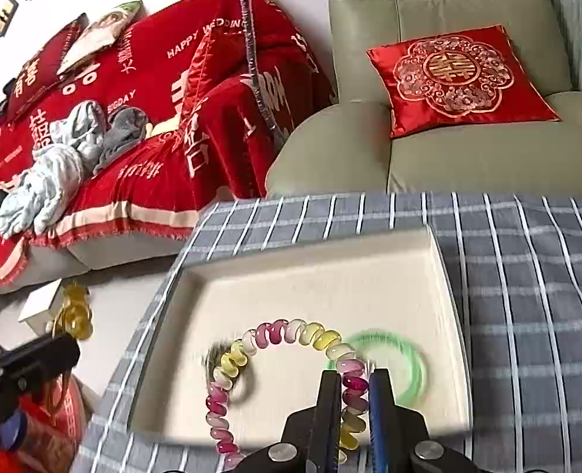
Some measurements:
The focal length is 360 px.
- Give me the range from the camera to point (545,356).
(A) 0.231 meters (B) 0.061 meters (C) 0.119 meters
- (A) 0.231 meters
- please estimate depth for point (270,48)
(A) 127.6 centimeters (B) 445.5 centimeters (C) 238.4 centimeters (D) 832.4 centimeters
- (A) 127.6 centimeters
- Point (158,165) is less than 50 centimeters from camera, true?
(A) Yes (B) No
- (B) No
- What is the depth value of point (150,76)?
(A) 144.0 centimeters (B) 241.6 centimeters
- (A) 144.0 centimeters
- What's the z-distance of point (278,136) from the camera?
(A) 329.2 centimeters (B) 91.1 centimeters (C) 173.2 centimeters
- (B) 91.1 centimeters
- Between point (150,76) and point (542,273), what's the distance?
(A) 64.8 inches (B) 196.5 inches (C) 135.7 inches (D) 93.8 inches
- (A) 64.8 inches
